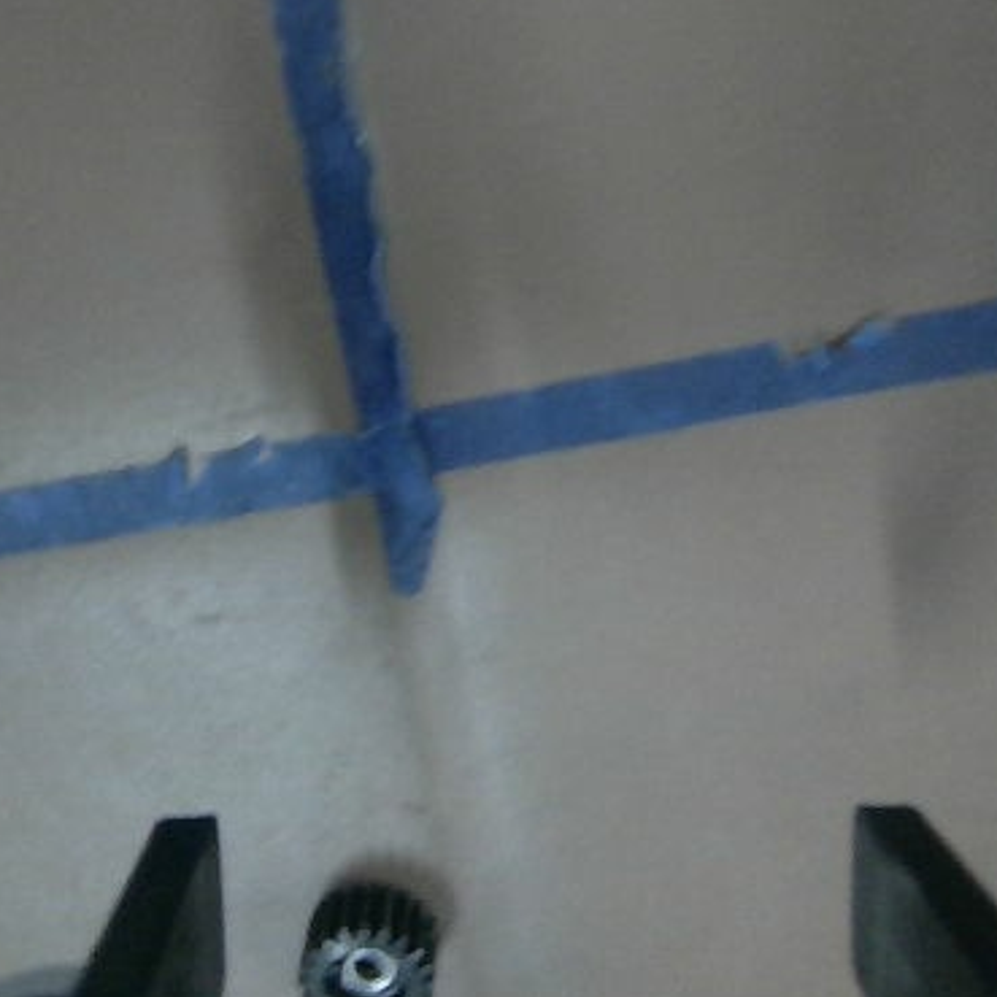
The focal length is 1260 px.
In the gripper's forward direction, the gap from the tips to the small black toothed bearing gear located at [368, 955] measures 36 mm.
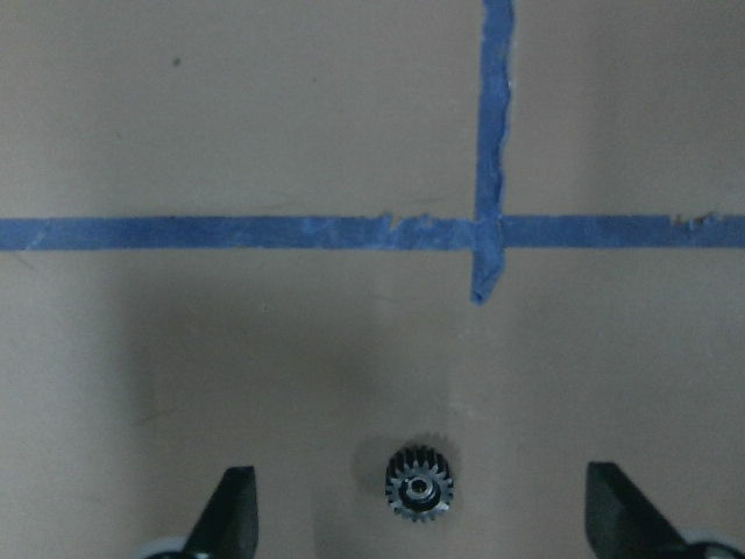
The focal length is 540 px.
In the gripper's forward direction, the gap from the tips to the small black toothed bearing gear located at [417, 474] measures 14 mm.
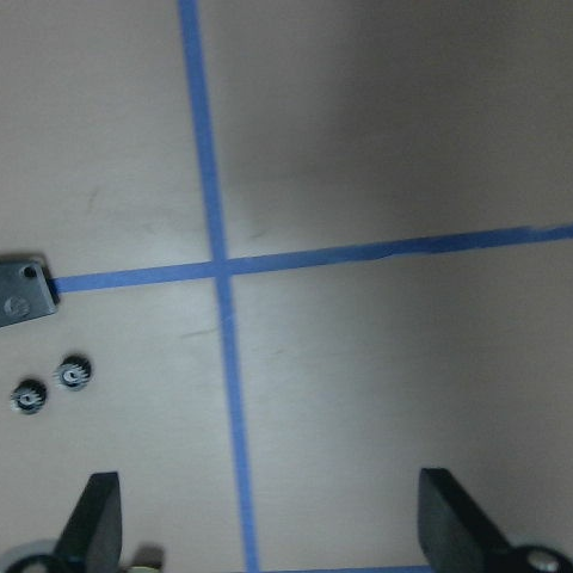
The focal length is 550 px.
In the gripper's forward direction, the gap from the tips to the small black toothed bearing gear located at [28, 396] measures 201 mm.
